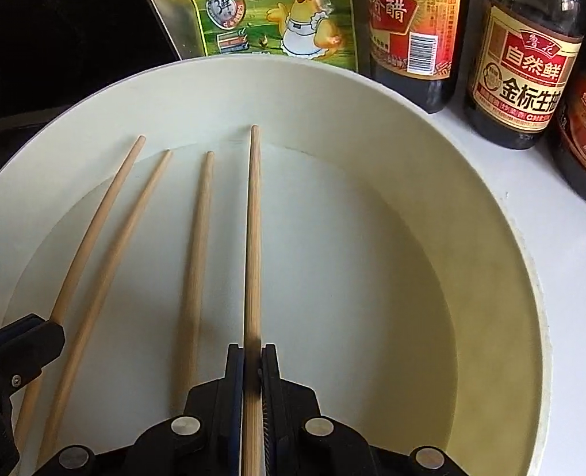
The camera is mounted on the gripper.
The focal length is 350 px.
Estimate the distance that separates the surface at (438,111) and the surface at (7,83). [cm] Answer in a sentence.

I'd say 43.8 cm.

What depth would a depth sensor at the camera report for the surface at (279,260)? [cm] Tell me briefly.

Around 16.5 cm.

How far is the surface at (417,293) from the surface at (279,260)? [cm] Tell me briefly.

Roughly 6.6 cm.

